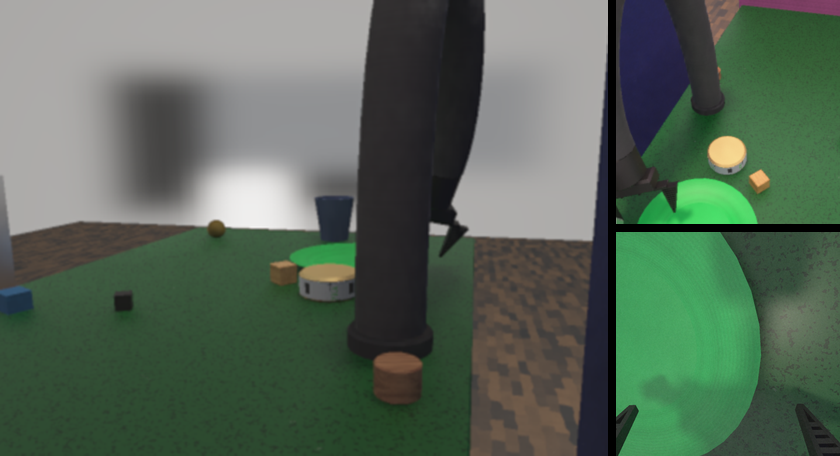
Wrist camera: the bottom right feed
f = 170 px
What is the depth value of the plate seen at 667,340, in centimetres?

13.4 centimetres

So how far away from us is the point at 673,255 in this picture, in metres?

0.108 metres

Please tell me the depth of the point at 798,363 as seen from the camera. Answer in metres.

0.118 metres

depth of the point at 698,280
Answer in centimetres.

10.8 centimetres

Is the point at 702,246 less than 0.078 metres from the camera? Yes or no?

no

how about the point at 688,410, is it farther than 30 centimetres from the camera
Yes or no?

no

